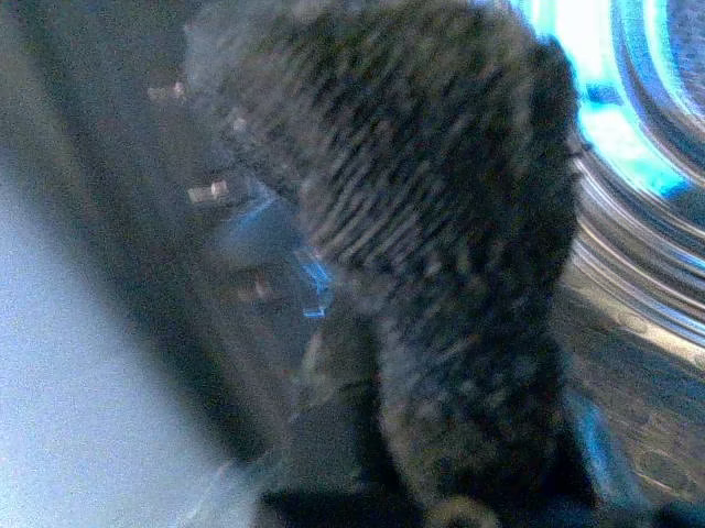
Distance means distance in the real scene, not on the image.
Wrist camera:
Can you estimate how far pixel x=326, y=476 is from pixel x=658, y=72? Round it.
52 centimeters
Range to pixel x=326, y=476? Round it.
7 centimeters
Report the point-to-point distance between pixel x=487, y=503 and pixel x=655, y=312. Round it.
46 centimeters
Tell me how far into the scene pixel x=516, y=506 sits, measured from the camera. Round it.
6 centimeters
